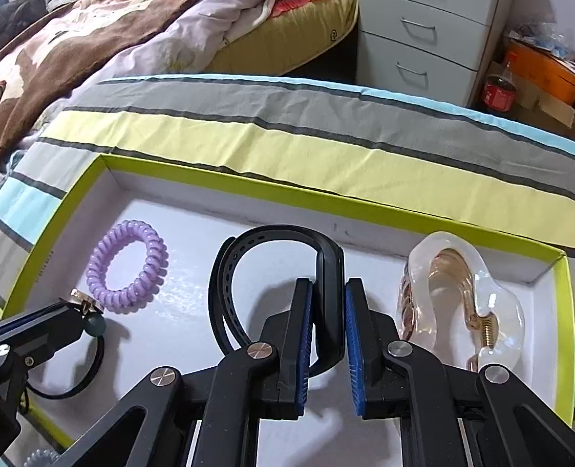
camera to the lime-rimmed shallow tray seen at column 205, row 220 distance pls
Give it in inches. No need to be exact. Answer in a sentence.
In camera coordinates, the lime-rimmed shallow tray seen at column 205, row 220 has a depth of 7 inches.
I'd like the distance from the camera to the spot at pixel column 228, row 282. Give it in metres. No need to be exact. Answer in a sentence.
The camera sees the spot at pixel column 228, row 282 at a depth of 0.13 metres.
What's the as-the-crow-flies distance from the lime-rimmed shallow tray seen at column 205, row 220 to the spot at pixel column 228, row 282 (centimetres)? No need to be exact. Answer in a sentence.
A straight line from the lime-rimmed shallow tray seen at column 205, row 220 to the spot at pixel column 228, row 282 would be 6 centimetres long.
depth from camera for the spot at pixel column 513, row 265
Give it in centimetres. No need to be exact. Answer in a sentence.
The spot at pixel column 513, row 265 lies at roughly 13 centimetres from the camera.
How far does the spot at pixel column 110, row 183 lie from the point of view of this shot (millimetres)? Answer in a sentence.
The spot at pixel column 110, row 183 appears at a camera distance of 190 millimetres.
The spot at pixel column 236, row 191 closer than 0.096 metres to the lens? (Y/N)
N
